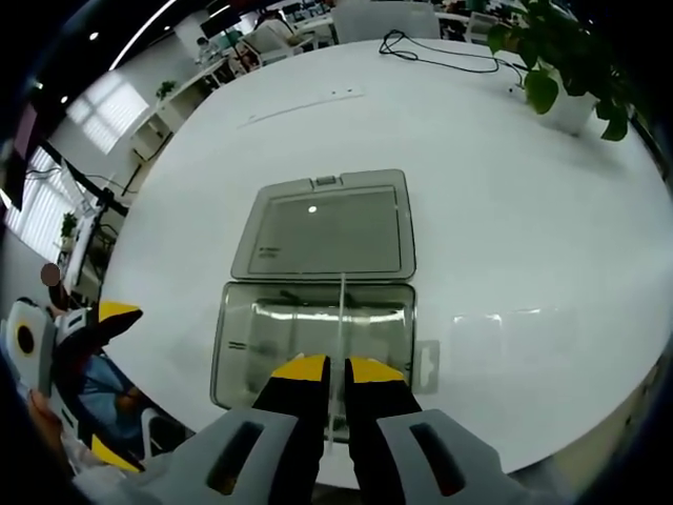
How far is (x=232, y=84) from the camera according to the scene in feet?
2.225

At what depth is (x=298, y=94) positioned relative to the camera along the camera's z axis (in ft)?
1.330

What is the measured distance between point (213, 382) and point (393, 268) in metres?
0.178

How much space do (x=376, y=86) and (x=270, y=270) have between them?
406 millimetres

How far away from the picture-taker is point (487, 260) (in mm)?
175

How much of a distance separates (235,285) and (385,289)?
13.0cm

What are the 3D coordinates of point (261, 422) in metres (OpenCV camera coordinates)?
(-0.022, 0.049, 0.050)

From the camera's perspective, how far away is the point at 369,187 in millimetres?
209

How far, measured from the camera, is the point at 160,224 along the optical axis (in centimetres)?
35.0

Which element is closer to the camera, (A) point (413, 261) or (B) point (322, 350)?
(A) point (413, 261)

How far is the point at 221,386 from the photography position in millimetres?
151

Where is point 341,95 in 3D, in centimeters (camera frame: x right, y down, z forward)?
(0.8, -32.0, 35.4)

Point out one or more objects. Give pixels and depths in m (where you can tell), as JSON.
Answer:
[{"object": "lid", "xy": [326, 231], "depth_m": 0.202}, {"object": "sheet", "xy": [342, 316]}, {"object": "open box", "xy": [226, 346], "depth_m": 0.170}]

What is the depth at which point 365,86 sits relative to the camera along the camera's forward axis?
0.351 metres

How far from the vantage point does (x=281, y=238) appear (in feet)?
0.690

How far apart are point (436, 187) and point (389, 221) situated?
0.281 ft

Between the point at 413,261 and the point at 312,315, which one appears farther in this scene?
the point at 312,315

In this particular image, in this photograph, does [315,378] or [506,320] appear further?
[506,320]
